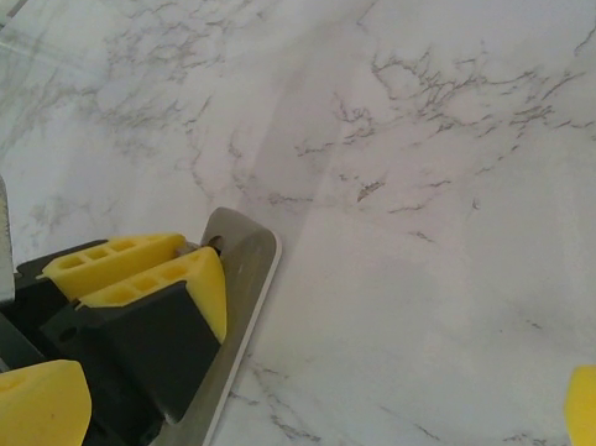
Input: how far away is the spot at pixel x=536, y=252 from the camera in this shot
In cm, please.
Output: 16 centimeters.
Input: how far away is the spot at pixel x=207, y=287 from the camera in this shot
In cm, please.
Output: 20 centimeters.
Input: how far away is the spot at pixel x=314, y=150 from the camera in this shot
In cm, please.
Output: 24 centimeters.
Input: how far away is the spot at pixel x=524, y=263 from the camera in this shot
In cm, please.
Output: 16 centimeters.
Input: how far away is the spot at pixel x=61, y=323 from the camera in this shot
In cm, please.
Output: 17 centimeters.
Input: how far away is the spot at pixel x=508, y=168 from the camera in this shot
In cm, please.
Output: 17 centimeters.
